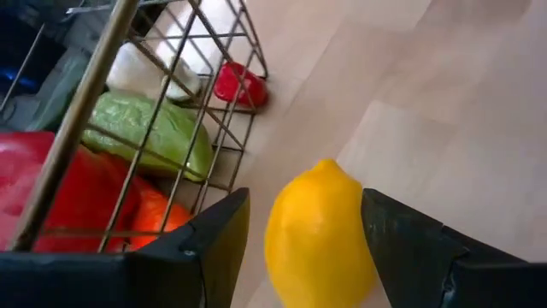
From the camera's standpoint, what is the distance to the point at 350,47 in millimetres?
179

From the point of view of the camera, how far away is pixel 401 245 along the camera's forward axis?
2.90 inches

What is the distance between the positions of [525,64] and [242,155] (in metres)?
0.161

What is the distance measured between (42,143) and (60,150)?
0.085 meters

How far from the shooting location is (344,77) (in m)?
0.174

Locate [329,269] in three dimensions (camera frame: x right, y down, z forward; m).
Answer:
(0.020, 0.041, 0.102)

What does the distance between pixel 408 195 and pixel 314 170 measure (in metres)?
0.054

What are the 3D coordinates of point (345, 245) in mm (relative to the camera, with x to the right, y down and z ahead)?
(26, 33, 103)

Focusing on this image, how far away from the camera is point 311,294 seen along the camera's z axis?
10.2 cm

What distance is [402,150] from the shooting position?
14.7 cm

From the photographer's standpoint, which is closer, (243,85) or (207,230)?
(207,230)

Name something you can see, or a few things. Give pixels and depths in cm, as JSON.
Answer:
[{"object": "yellow lemon", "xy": [321, 231], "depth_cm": 10.3}]

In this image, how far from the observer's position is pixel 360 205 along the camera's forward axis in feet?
0.354

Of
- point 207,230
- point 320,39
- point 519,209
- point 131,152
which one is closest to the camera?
point 207,230

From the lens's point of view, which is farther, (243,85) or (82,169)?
(243,85)

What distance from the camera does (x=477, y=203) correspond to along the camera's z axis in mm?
127

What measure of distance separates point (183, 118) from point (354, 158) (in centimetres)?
10.4

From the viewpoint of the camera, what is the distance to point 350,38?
7.16 inches
